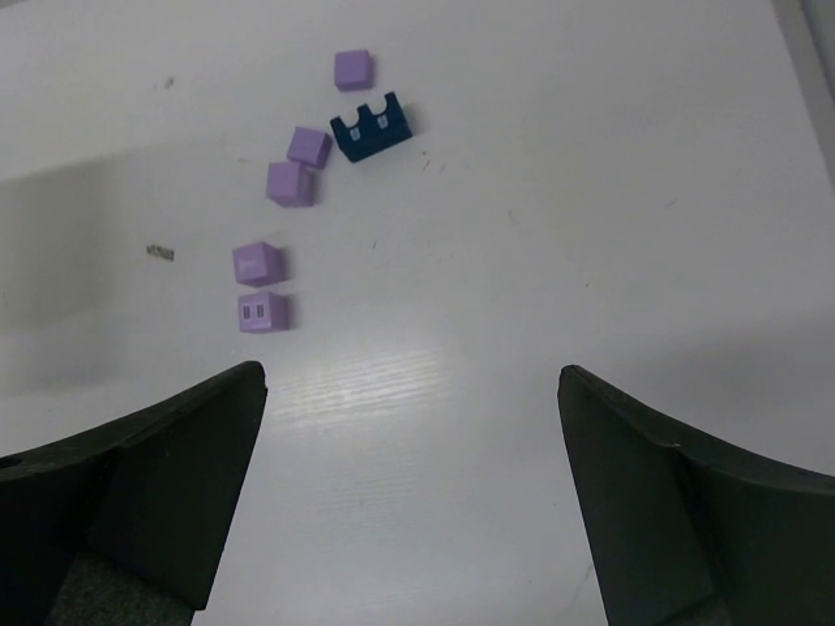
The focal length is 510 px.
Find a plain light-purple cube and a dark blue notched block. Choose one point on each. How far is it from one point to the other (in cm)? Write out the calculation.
Plain light-purple cube: at (258, 261), depth ≈ 41.9 cm
Dark blue notched block: at (379, 131), depth ≈ 41.4 cm
Gap across the image ≈ 14.4 cm
Depth gap = 41.9 − 41.4 = 0.5 cm
Total distance = √(gap across the image² + depth gap²) = √(14.4² + 0.5²) = 14.4 cm
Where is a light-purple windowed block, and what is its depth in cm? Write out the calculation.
Location: (311, 144)
Opposite edges: (291, 141), (329, 153)
Span in the image = √((329 − 291)² + (153 − 141)²) = 40 px
Physical span ≈ 3.4 cm
Distance from the camera = focal length × physical span ÷ span in the image = 510 × 3.4 ÷ 40 = 43.4 cm
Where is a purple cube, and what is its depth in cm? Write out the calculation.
Location: (355, 65)
Opposite edges: (353, 51), (353, 90)
Span in the image = 90 − 51 = 39 px
Physical span ≈ 3.4 cm
Distance from the camera = focal length × physical span ÷ span in the image = 510 × 3.4 ÷ 39 = 44.5 cm
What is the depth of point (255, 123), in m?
0.468
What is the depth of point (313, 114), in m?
0.458
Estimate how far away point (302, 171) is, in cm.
42.7
